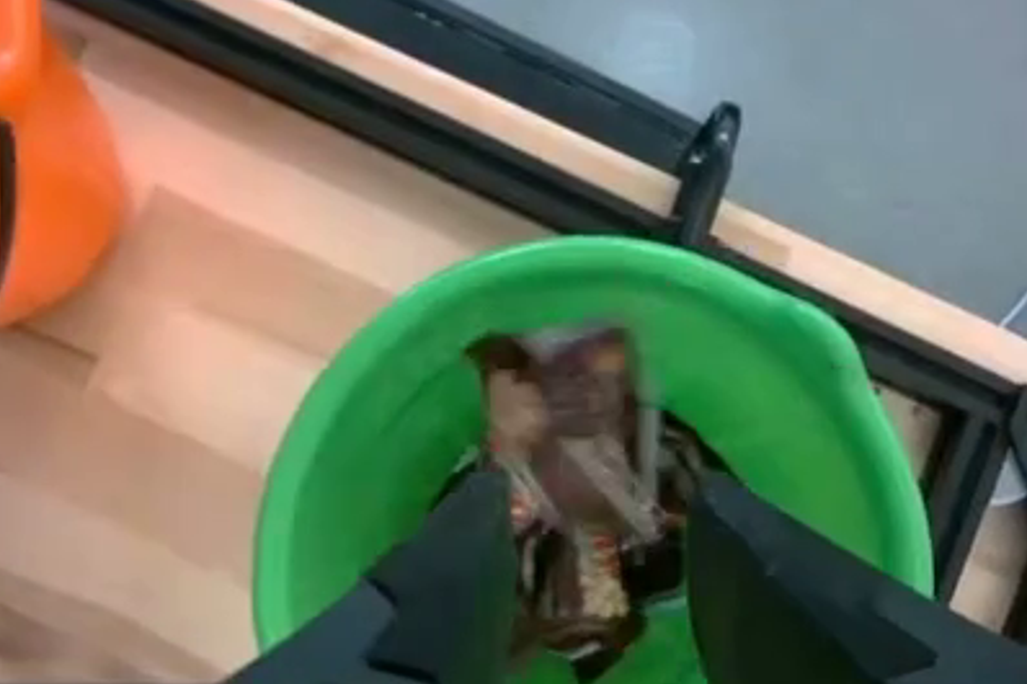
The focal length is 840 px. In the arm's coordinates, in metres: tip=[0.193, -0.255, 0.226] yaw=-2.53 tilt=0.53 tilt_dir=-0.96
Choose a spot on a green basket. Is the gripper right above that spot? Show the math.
Green basket: at (336, 455)
Where the gripper would land: (566, 516)
Offset right in the image ~ -0.063 m
Offset up in the image ~ 0.015 m
Image right, in the arm's axes = (cos(yaw), sin(yaw)) = (cos(-2.53), sin(-2.53)) = (-0.819, -0.574)
Image up, in the arm's axes = (-sin(yaw), cos(yaw)) = (0.574, -0.819)
Move = offset right * image right + offset up * image up = -0.063 * (-0.819, -0.574) + 0.015 * (0.574, -0.819) = (0.060, 0.024) m
Target = tip + move = (0.193, -0.255) + (0.060, 0.024) = (0.253, -0.231) m
Distance to move = sqrt(0.060**2 + 0.024**2) = 0.065 m
Lined up (within 0.02 m)? 0.065 >= 0.02, so no
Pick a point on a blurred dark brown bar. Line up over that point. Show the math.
Blurred dark brown bar: at (568, 419)
Where the gripper would land: (566, 516)
Offset right in the image ~ 0.000 m
Offset up in the image ~ 0.032 m
Image right, in the arm's axes = (cos(yaw), sin(yaw)) = (cos(-2.53), sin(-2.53)) = (-0.819, -0.574)
Image up, in the arm's axes = (-sin(yaw), cos(yaw)) = (0.574, -0.819)
Move = offset right * image right + offset up * image up = 0.000 * (-0.819, -0.574) + 0.032 * (0.574, -0.819) = (0.018, -0.026) m
Target = tip + move = (0.193, -0.255) + (0.018, -0.026) = (0.211, -0.281) m
Distance to move = sqrt(0.018**2 + (-0.026)**2) = 0.032 m
Lined up already (within 0.02 m)? 0.032 >= 0.02, so no
